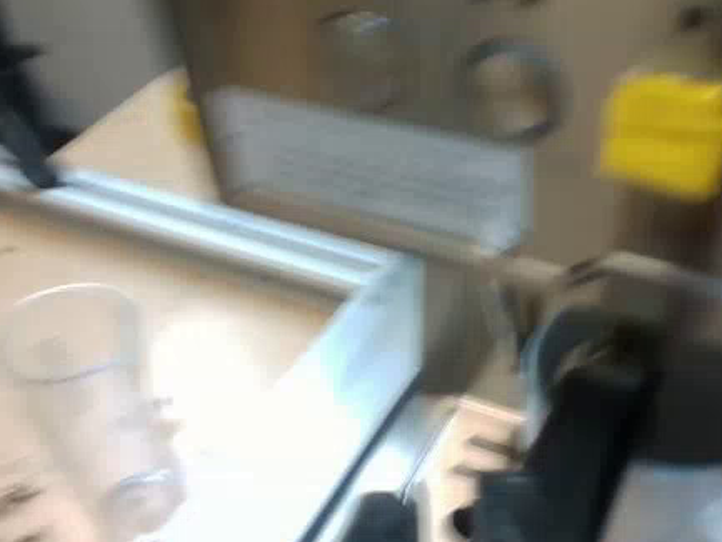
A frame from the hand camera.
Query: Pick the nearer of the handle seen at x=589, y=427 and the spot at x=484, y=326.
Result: handle seen at x=589, y=427
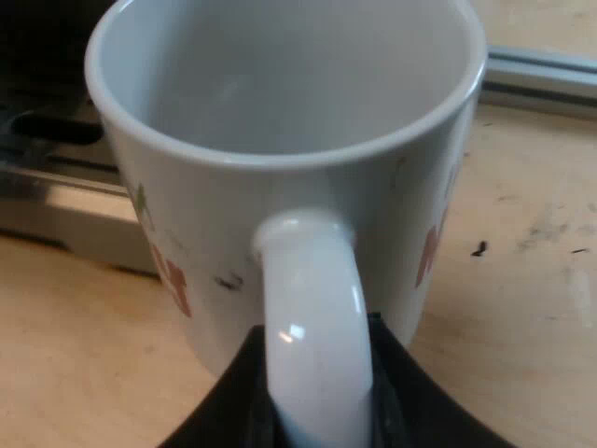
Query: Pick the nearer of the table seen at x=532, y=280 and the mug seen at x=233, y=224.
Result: mug
